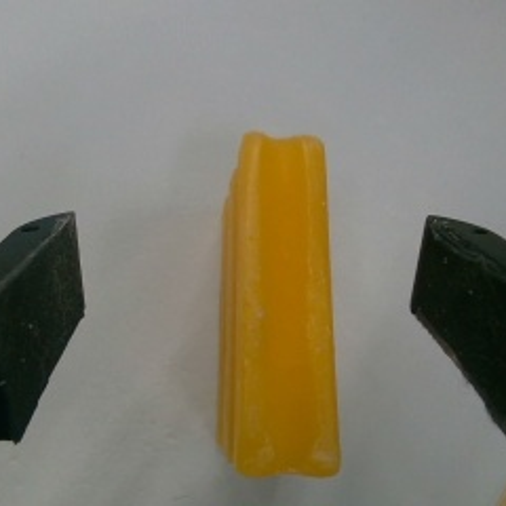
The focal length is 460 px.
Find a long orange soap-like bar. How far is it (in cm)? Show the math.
Location: (277, 431)
Opposite edges: (278, 140), (278, 473)
Apparent size = 473 − 140 = 333 px
True size ≈ 10.5 cm
Distance = focal length × true size ÷ apparent size = 460 × 10.5 ÷ 333 = 14.5 cm
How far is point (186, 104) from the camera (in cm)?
23.3
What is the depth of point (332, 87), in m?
0.24
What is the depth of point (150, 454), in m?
0.18
